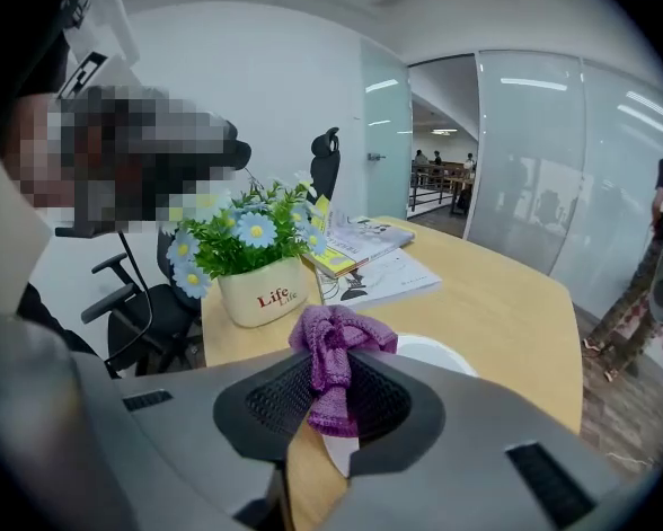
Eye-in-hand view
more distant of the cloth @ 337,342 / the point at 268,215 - the point at 268,215
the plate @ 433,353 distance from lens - 15.1 centimeters
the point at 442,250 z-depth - 35.9 centimeters
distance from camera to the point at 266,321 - 21.3 centimeters
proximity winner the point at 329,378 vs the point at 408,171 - the point at 329,378
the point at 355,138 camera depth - 142.5 centimeters
